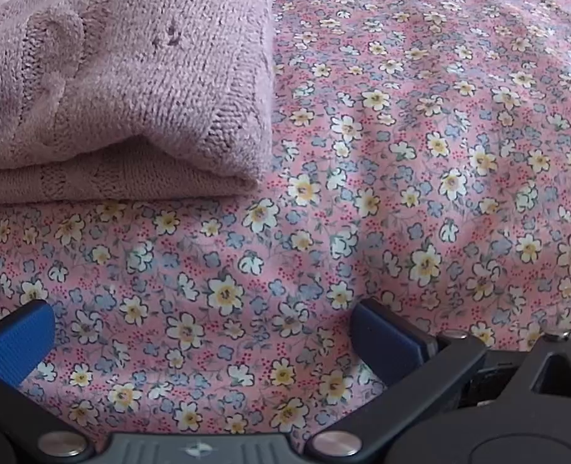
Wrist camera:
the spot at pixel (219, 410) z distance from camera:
14.2 centimeters
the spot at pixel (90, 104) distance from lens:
13.5 centimeters
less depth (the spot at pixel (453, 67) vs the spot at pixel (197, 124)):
The spot at pixel (197, 124)
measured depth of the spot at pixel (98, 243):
15.8 centimeters
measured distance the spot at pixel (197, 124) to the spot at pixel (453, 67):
12.9 centimeters
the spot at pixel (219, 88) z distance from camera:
14.7 centimeters
